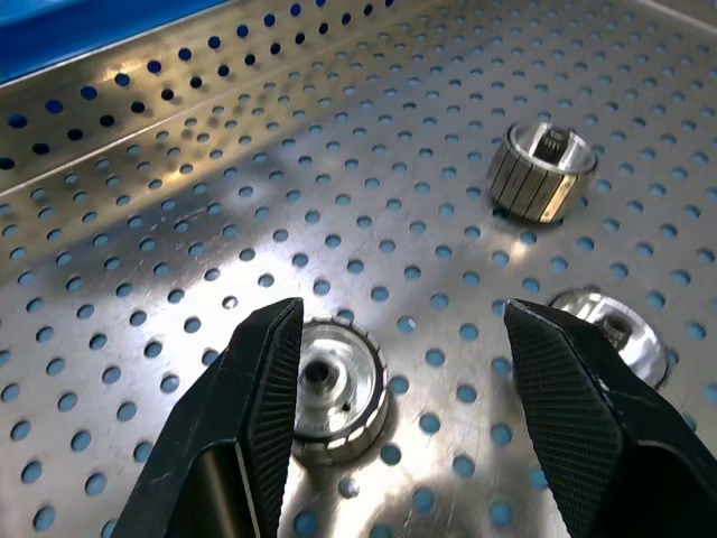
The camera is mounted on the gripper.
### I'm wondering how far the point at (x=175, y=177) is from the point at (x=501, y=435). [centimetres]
16.6 centimetres

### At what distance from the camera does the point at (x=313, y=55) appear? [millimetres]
243 millimetres

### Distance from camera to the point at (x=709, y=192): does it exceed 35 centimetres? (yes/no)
No

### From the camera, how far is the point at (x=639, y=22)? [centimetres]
25.1 centimetres

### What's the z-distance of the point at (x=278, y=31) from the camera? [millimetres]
224 millimetres

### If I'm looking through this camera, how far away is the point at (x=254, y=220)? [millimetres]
179 millimetres

